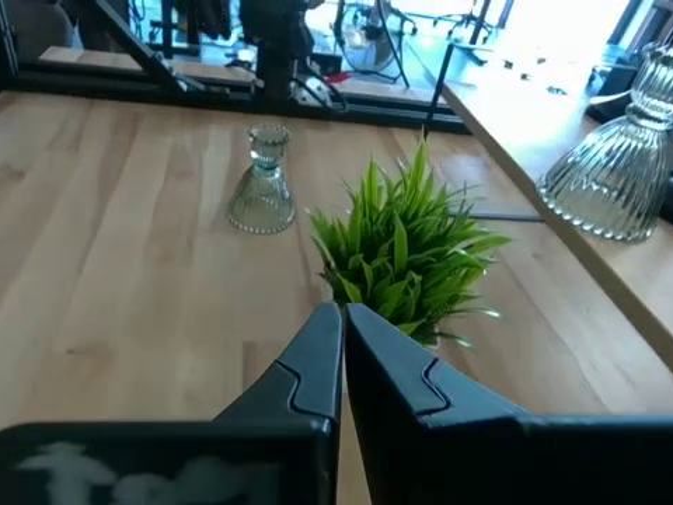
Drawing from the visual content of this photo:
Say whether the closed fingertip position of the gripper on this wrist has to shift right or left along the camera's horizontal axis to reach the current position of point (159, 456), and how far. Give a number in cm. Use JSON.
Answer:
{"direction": "left", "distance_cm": 1.7}

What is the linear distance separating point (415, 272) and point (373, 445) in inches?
6.95

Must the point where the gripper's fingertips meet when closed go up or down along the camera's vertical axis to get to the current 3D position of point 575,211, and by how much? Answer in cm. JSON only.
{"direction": "up", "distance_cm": 4.2}

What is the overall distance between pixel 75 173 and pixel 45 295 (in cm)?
18.2

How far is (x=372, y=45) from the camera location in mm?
3441

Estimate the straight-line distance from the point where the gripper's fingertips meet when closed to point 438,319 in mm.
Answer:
175

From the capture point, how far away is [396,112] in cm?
71.0

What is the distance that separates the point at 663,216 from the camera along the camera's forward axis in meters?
0.294

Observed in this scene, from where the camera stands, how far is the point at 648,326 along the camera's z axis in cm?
21.9

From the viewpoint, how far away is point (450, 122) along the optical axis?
720 millimetres

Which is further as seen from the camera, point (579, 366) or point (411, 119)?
point (411, 119)

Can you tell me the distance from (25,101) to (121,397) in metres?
0.478

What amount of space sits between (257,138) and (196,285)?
0.142 metres

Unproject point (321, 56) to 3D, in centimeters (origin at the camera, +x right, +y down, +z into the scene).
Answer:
(-2.2, -28.5, 66.3)

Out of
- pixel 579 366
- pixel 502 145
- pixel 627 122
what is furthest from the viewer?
pixel 579 366

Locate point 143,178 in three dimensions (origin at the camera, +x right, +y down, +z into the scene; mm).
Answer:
(-208, -79, 479)

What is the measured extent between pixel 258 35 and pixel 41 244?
387mm

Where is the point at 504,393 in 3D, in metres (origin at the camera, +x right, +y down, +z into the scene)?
(0.126, 0.106, 0.352)

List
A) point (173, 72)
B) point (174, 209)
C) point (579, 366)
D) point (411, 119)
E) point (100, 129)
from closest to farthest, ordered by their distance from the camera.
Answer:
point (579, 366) → point (174, 209) → point (100, 129) → point (173, 72) → point (411, 119)

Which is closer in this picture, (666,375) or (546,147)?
(546,147)

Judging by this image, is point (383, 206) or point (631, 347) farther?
point (631, 347)

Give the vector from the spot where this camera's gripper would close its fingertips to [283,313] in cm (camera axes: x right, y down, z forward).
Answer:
(-4.7, 3.1, 26.0)

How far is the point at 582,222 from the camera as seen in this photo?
268 millimetres

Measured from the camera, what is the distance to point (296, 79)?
654mm

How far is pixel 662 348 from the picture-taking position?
21.1 cm

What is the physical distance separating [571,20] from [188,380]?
15.164 ft

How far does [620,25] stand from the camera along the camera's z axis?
3739mm
